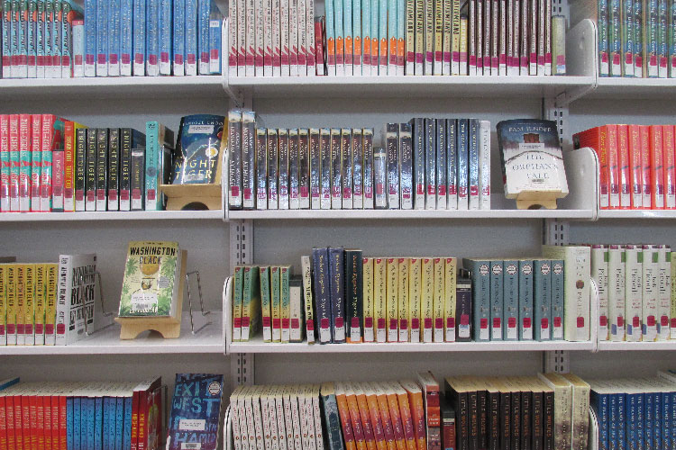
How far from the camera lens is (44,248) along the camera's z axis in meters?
1.87

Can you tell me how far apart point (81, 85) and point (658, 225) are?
224 centimetres

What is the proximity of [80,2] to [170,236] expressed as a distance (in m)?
1.01

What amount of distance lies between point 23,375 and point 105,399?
0.57 meters

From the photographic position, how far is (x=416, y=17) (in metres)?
1.58

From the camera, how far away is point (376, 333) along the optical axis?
1.55 m

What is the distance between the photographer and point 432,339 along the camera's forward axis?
1544 mm

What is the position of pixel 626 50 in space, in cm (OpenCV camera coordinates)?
(100, -61, 160)

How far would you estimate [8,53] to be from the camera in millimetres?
1573

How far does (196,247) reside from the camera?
1876 mm

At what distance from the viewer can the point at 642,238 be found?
6.20ft

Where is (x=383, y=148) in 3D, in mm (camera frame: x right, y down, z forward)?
(155, -260, 1576)

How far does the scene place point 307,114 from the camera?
1.88 metres

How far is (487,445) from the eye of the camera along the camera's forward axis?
1550 mm

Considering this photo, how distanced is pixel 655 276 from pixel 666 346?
23 centimetres

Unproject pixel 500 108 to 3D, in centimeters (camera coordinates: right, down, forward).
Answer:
(66, -48, 188)

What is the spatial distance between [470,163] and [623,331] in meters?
0.77

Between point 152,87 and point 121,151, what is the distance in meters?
0.27
